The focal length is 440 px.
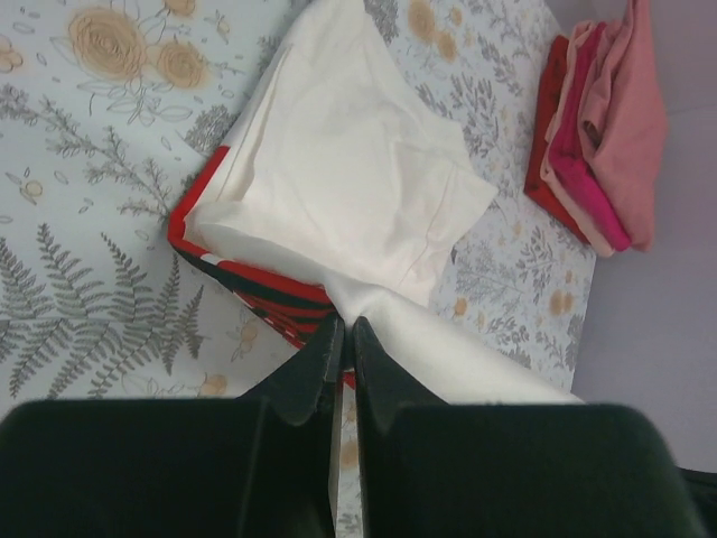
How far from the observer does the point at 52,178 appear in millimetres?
235

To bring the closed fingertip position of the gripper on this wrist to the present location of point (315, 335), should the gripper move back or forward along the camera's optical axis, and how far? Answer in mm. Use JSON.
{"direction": "back", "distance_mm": 28}

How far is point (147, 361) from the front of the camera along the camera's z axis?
0.273 metres

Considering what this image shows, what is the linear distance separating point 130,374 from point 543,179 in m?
0.491

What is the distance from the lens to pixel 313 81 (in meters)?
0.333

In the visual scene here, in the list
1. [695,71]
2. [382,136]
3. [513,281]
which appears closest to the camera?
[382,136]

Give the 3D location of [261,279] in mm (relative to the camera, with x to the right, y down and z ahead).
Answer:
(-39, 3, 197)

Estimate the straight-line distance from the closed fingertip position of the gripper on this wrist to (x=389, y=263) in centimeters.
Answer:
23.9

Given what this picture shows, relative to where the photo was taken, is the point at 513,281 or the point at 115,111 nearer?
the point at 115,111

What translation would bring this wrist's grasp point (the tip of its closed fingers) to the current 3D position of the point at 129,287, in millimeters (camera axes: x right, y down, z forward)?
(-132, -9, 114)

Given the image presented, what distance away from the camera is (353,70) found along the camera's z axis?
0.361 metres

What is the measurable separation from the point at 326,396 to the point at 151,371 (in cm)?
23.0

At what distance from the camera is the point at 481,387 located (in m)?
0.187

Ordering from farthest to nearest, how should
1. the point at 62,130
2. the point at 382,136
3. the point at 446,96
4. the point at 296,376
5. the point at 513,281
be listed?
1. the point at 513,281
2. the point at 446,96
3. the point at 382,136
4. the point at 62,130
5. the point at 296,376

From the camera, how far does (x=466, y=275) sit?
48.8cm

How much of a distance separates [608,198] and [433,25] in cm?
31.2

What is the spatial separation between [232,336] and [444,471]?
295 millimetres

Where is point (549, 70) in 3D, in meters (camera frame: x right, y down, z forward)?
(0.259, -0.263, 0.563)

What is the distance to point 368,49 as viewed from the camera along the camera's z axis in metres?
0.368

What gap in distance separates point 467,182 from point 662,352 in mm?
471

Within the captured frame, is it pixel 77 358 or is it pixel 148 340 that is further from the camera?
pixel 148 340

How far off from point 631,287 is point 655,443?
80.2cm

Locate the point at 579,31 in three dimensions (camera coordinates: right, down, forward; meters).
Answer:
(0.297, -0.311, 0.559)

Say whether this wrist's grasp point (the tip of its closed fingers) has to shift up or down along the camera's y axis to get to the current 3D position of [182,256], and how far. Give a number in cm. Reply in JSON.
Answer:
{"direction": "up", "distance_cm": 2.9}

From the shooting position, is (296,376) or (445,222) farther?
(445,222)

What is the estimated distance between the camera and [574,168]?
0.498 meters

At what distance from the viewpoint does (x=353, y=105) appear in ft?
1.182
